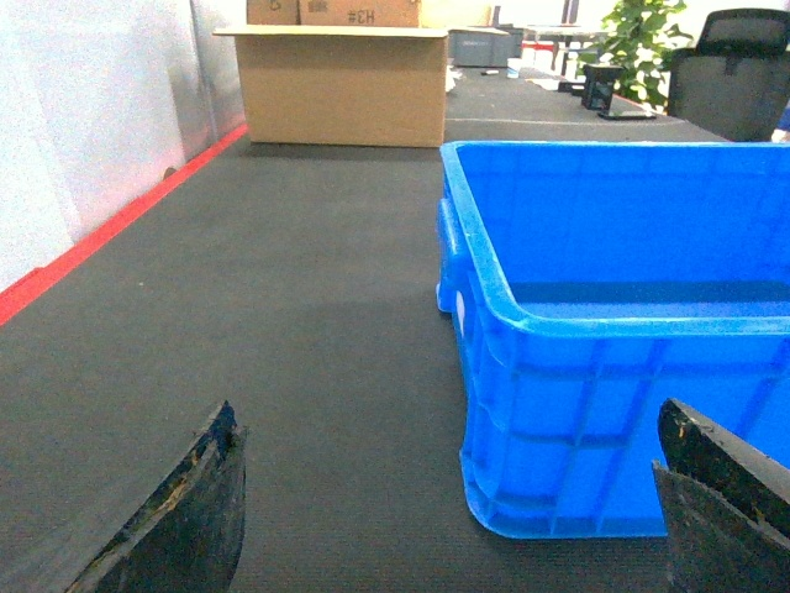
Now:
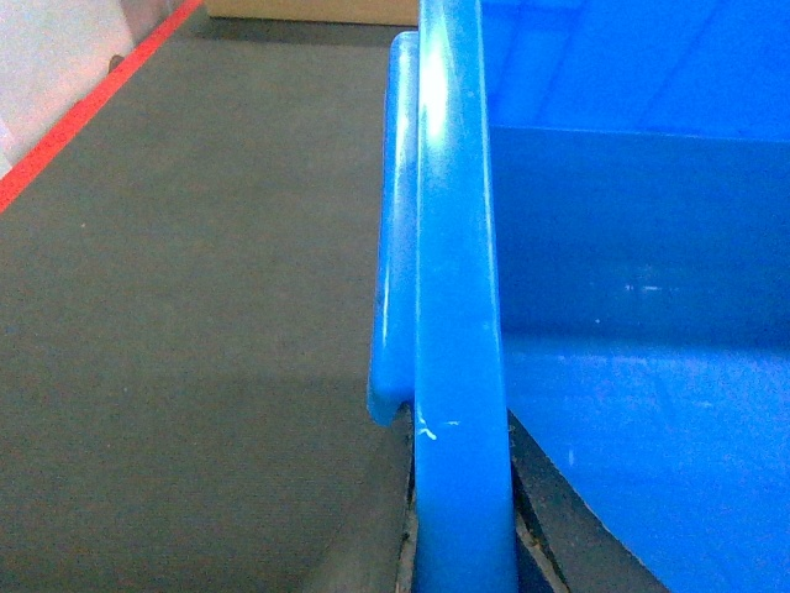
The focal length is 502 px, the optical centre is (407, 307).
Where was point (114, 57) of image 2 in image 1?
[168, 169]
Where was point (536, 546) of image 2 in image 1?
on the gripper
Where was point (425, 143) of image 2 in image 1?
moved
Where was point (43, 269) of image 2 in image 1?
[98, 324]
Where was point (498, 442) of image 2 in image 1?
moved
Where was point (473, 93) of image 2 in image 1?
moved
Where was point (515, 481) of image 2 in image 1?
on the gripper
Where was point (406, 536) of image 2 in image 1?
on the gripper
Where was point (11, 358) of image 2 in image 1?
[65, 394]
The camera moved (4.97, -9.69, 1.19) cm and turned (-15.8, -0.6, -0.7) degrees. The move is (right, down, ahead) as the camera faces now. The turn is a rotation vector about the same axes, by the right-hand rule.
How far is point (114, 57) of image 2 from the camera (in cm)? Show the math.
Match in image 1: (168, 169)
Lens distortion: small
Without the rotation = (168, 169) rotated by (15.8, 0.6, 0.7) degrees = (147, 1)
Parallax in y = 1 - 57 = -56 px
Pixels from centre = 1 - 307 = -306 px
Depth = (focal length * move down - pixels from centre * move ahead) / parallax = (502 * (-9.69) - (-306) * 1.19) / (-56) = (-4864.38 - (-364.14)) / (-56) = -4500.24 / (-56) = 80.4 cm
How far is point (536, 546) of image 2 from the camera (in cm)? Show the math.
Match in image 1: it moves with the camera, so can't triangulate
Depth by eye ≈ 7.5 cm
